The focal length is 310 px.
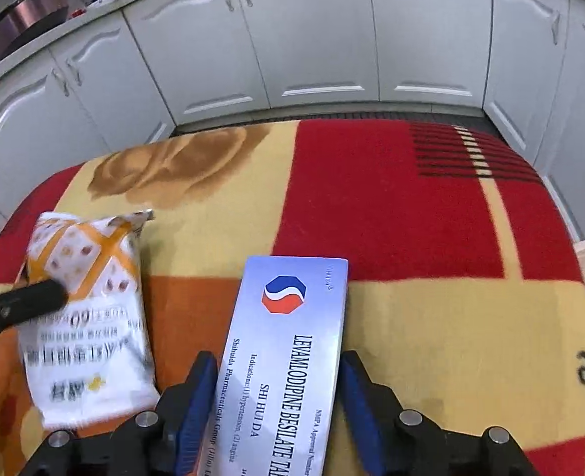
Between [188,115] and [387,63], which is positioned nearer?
[387,63]

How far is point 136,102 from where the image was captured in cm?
101.6

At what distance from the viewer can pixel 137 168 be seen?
258mm

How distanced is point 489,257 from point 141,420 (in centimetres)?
16.7

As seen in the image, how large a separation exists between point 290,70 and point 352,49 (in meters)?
0.256

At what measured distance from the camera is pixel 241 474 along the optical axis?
0.080 meters

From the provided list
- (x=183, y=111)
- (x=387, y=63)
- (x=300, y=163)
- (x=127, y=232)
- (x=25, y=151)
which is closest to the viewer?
(x=127, y=232)

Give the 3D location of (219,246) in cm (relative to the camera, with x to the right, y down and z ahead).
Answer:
(-4.1, 0.4, 17.2)

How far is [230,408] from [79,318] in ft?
0.328

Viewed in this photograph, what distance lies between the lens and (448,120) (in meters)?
1.105

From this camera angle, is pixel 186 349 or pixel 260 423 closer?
pixel 260 423

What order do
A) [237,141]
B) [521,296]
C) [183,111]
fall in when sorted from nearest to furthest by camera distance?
[521,296]
[237,141]
[183,111]

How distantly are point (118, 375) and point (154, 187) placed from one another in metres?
0.154

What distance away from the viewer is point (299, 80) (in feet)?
3.707

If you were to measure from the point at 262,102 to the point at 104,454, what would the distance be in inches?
52.23

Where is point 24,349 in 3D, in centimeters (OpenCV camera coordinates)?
(-14.9, 5.6, 11.5)

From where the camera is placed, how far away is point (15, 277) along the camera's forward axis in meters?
0.207

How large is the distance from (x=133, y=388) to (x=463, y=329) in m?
0.152

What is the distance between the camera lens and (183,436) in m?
0.066

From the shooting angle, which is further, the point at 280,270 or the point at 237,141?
the point at 237,141

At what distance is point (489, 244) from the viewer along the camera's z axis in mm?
143

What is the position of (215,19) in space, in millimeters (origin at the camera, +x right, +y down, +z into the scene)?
(-263, -832, 919)

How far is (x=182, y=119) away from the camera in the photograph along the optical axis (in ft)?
4.219
